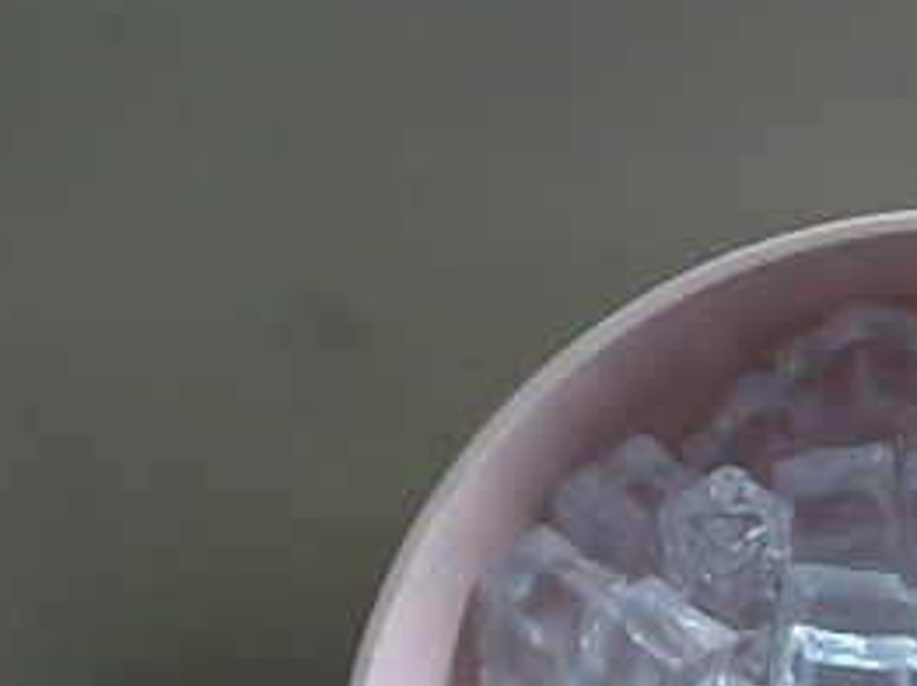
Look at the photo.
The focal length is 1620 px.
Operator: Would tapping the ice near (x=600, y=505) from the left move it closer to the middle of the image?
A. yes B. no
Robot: B
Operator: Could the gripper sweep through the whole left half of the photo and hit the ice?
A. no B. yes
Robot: A
